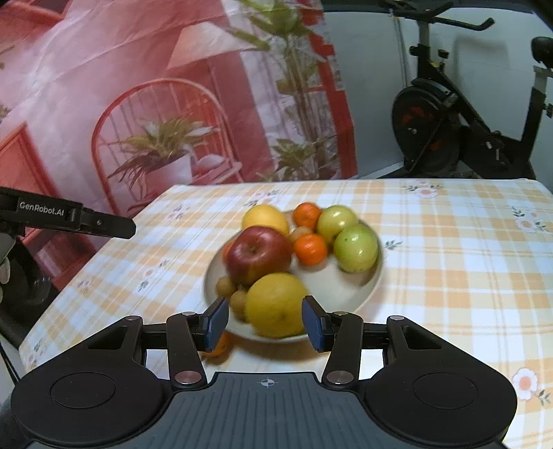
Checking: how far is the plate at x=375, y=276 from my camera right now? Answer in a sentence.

The plate at x=375, y=276 is at a depth of 8.8 inches.

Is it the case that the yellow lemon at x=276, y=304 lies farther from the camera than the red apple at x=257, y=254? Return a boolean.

false

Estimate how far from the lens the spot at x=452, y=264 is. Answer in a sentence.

The z-distance from the camera to the spot at x=452, y=264 is 8.7 inches.

